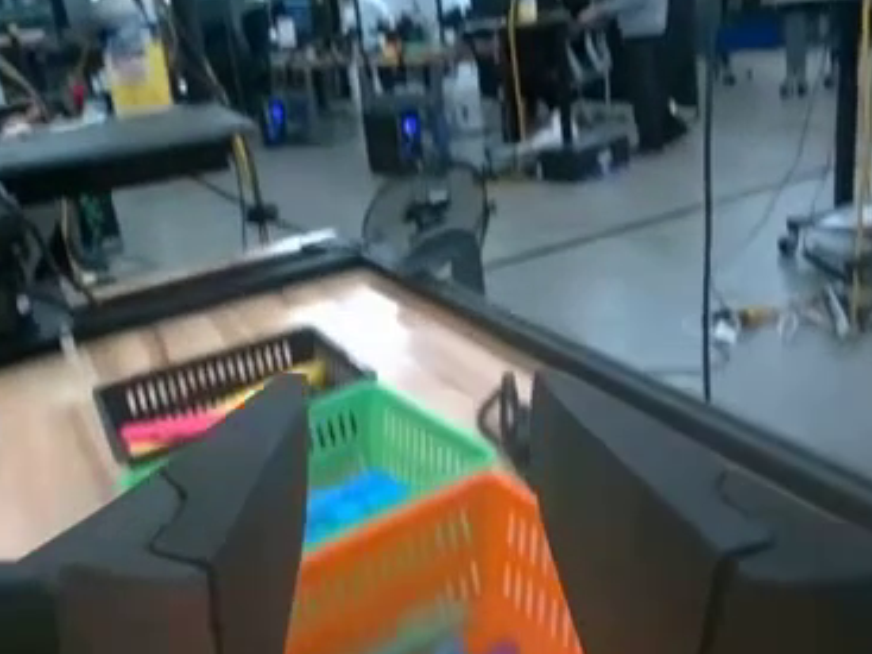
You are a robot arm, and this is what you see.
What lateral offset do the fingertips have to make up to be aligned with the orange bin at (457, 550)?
3.6 centimetres right
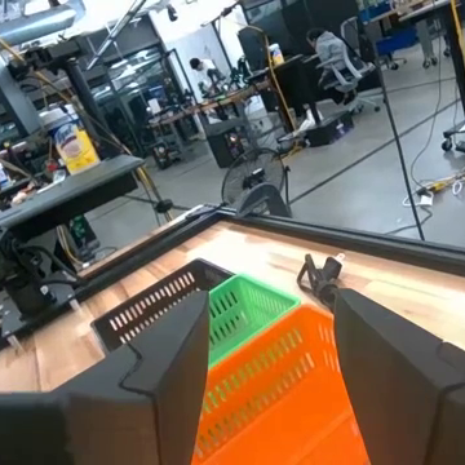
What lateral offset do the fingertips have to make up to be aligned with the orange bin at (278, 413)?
2.2 centimetres right
